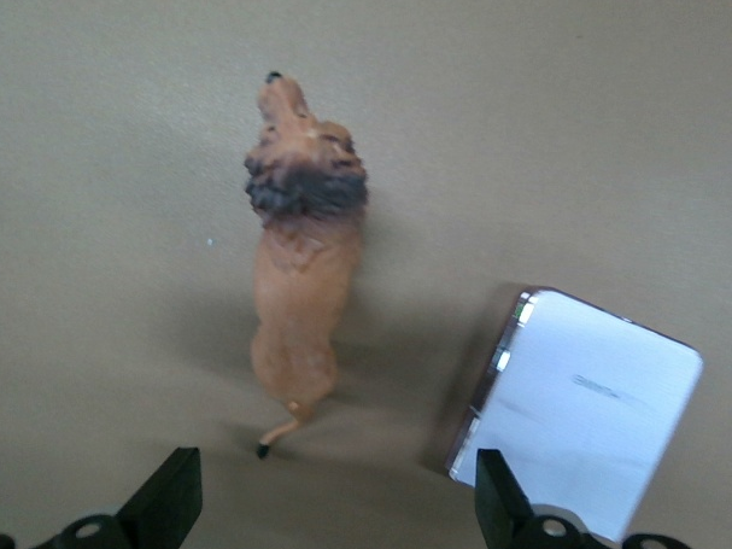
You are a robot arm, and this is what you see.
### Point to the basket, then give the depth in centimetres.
I can't find the basket in this picture.

### In terms of depth, which comes first from the camera: point (651,176) or the small orange-brown lion statue? Tell me briefly.
The small orange-brown lion statue.

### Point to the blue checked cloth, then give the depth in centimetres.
I can't answer that: there isn't a blue checked cloth in the photo.

### Estimate depth: point (721,404). Tell me briefly.
Depth: 19.9 centimeters.

### depth from camera for point (221,261)
Tell me briefly.
Around 18.5 centimeters.

